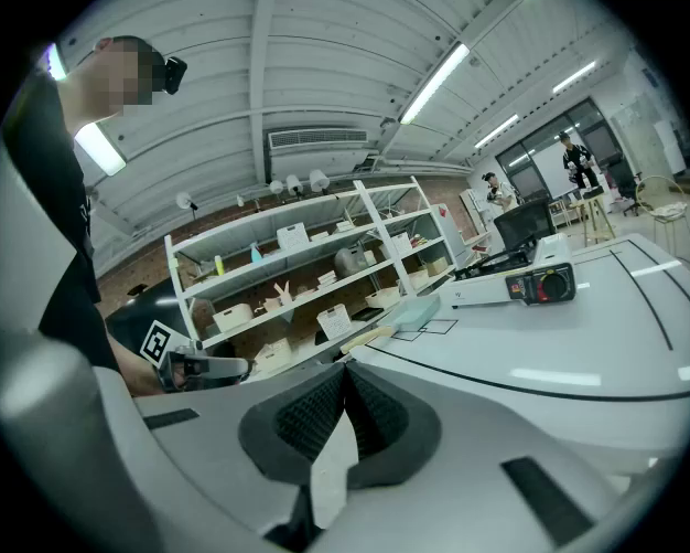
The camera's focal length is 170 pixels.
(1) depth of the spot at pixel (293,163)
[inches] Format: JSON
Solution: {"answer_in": 69.5}
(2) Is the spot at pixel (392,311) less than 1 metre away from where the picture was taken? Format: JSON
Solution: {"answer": true}
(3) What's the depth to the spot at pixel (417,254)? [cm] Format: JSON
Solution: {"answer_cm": 259.7}
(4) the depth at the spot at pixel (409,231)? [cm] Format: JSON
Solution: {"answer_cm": 256.2}
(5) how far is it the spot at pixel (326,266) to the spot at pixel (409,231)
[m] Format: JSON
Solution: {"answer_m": 1.491}
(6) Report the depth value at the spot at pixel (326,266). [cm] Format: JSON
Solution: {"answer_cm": 210.9}
